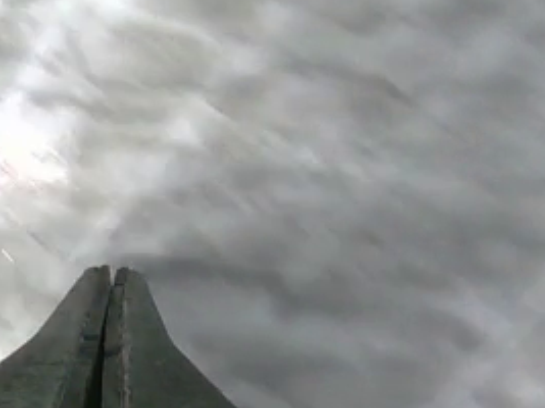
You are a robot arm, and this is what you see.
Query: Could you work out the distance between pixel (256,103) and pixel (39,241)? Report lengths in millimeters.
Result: approx 49 mm
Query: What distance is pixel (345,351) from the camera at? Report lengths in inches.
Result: It's roughly 6.5 in from the lens.
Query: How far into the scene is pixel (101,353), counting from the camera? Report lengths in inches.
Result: About 4.0 in from the camera.
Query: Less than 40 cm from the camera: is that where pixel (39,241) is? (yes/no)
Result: yes
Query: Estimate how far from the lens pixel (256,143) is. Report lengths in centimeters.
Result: That's 14.9 cm.
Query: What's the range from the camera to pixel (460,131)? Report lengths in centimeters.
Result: 15.1 cm, roughly.
